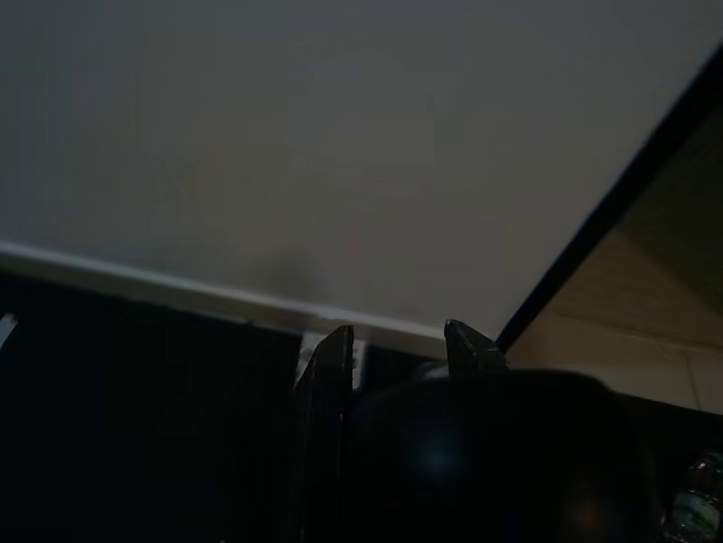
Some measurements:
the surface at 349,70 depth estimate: 443 millimetres.
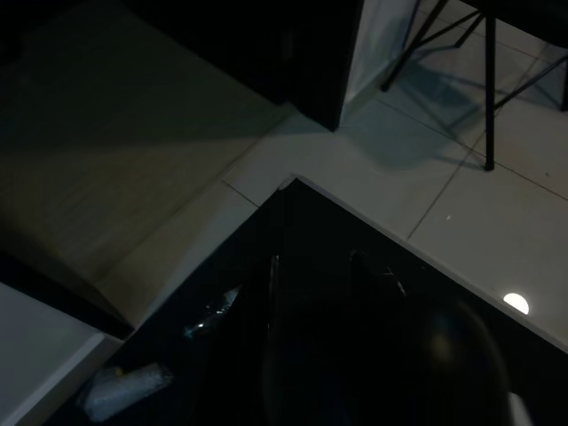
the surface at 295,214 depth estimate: 938 millimetres.
